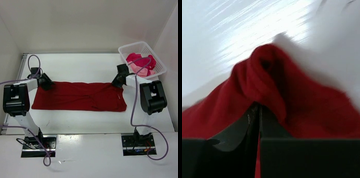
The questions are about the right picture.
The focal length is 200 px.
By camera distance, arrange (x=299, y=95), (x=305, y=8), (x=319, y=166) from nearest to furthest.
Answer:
(x=319, y=166), (x=305, y=8), (x=299, y=95)

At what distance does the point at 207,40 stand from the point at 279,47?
5.6cm

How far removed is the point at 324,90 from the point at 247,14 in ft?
0.23

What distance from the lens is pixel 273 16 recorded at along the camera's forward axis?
0.409 feet

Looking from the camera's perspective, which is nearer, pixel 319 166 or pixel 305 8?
pixel 319 166

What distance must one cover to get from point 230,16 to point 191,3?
0.102 ft

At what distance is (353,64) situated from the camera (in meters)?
0.12

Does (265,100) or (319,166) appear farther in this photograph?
(265,100)

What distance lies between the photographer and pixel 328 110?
0.446ft

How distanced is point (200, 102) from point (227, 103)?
0.04 meters

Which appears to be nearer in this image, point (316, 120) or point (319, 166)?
point (319, 166)

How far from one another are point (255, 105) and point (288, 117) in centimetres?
2.6

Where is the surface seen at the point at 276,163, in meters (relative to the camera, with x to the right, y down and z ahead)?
(0.001, 0.012, 0.032)

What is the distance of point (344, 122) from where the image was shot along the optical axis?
13.6 centimetres

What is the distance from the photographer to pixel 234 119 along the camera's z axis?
0.15 m

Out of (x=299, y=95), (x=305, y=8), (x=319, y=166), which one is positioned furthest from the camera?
(x=299, y=95)

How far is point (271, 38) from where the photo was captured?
0.13m

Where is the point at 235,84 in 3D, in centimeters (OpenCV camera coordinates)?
(-2.5, -0.3, 14.5)

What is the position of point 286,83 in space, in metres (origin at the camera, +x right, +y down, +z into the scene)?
(0.011, -0.004, 0.136)

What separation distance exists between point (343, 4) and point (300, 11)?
2.4 cm

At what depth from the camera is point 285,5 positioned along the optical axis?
0.391ft

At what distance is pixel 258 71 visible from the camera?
13.1cm

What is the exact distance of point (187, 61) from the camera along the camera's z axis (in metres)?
0.16
